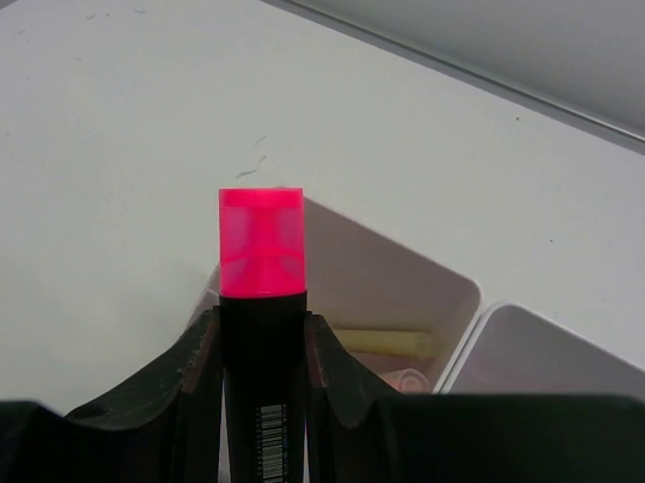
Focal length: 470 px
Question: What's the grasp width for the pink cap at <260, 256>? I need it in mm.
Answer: 25 millimetres

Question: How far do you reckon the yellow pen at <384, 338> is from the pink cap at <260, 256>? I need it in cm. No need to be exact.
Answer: 10 centimetres

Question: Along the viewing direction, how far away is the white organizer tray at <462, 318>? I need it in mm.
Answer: 171 millimetres

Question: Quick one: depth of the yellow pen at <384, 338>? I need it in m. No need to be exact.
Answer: 0.21 metres

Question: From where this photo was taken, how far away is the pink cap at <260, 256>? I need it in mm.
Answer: 134 millimetres

